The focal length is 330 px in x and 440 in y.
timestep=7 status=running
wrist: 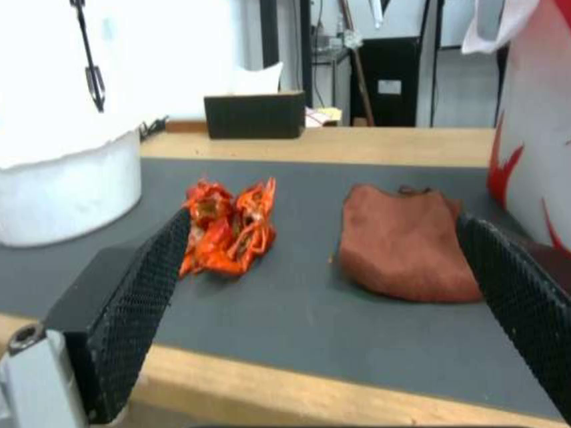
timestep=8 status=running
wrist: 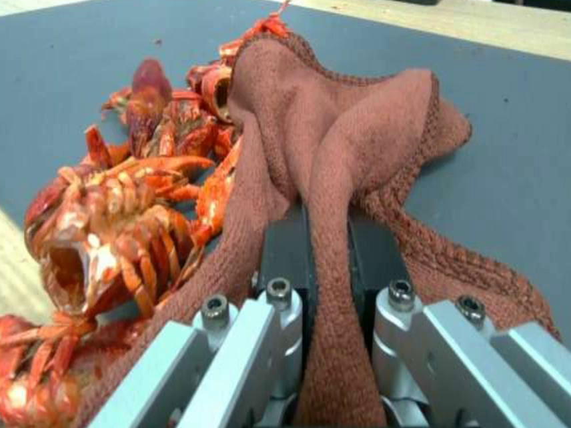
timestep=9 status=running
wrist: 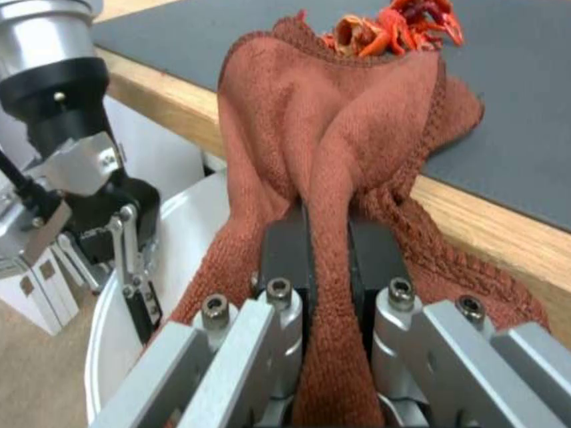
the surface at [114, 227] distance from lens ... 24.2 cm
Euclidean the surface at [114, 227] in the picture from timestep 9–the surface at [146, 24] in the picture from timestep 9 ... 24.5 cm
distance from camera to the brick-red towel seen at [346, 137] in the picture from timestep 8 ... 13.0 cm
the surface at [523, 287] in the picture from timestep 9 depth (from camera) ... 11.1 cm
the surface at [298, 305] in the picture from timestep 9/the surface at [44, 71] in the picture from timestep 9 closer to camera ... the surface at [298, 305] in the picture from timestep 9
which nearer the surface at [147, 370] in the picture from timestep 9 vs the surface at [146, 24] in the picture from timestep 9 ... the surface at [147, 370] in the picture from timestep 9
